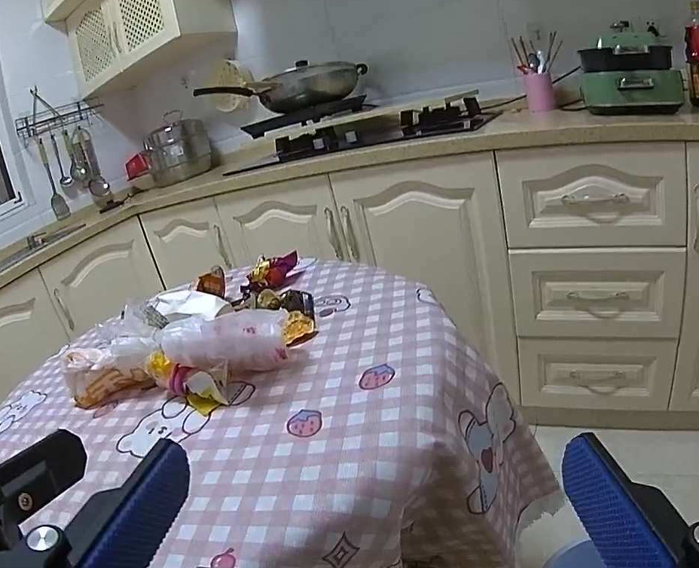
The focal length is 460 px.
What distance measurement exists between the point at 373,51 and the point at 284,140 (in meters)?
0.463

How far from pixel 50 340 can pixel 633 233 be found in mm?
1566

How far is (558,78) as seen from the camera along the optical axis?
3.892 feet

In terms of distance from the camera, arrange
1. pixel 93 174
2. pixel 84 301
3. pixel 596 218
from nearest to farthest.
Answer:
pixel 596 218
pixel 84 301
pixel 93 174

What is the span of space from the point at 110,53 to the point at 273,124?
101.5 cm

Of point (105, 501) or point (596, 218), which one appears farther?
point (596, 218)

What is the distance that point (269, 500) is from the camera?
25.5 centimetres

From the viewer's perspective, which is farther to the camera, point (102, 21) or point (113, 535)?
point (102, 21)

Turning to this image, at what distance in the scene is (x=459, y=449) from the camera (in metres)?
0.300

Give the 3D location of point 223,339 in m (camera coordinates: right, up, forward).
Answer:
(-0.101, -0.043, 0.359)

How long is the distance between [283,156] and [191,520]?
1215 mm

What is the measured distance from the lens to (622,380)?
38.27 inches

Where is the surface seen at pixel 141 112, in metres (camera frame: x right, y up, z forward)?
(-1.058, 0.873, 2.079)

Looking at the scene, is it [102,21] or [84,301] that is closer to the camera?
[84,301]

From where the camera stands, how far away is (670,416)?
3.115ft

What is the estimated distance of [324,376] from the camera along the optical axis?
0.371 m

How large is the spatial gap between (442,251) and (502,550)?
77.6 centimetres

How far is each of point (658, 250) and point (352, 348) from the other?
30.20 inches

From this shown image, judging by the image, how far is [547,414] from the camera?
1122mm

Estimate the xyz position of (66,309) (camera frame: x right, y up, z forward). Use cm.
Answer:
(-88.8, -6.7, 126.5)

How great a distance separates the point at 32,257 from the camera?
1.161 meters

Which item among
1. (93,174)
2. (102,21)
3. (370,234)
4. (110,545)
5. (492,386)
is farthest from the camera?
(93,174)

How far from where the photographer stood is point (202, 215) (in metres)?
1.365
